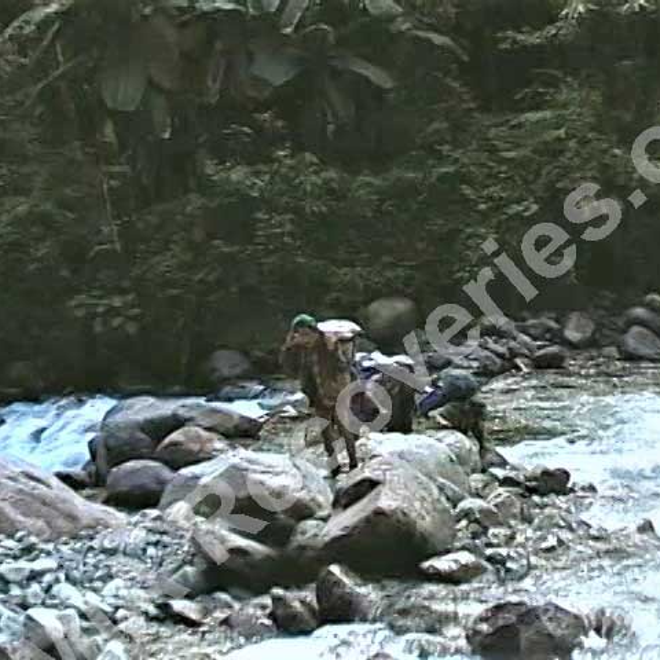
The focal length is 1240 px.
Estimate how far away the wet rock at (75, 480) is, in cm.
783.6
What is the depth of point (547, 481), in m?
6.570
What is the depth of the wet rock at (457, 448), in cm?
690.6
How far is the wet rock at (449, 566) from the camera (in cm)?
539.1
